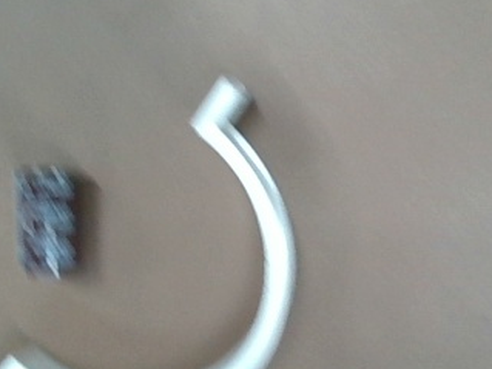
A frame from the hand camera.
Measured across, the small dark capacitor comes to 27 mm.
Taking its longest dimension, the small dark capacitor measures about 51 mm.
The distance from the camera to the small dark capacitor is 273 mm.
